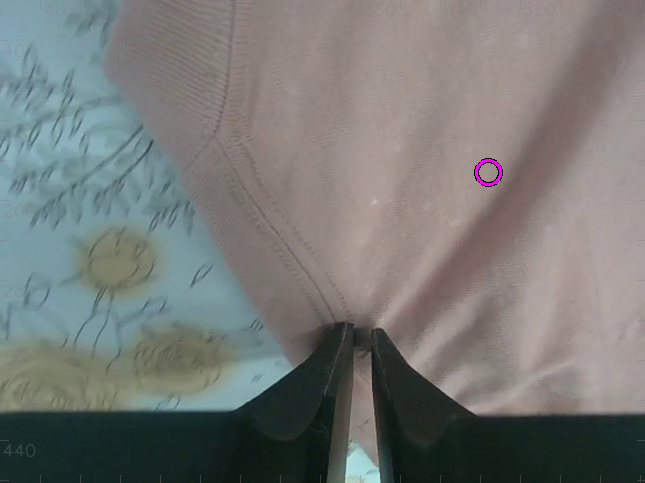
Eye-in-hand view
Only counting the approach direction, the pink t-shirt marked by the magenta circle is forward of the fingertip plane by 32 mm.
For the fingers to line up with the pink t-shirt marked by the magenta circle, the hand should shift 39 mm right.
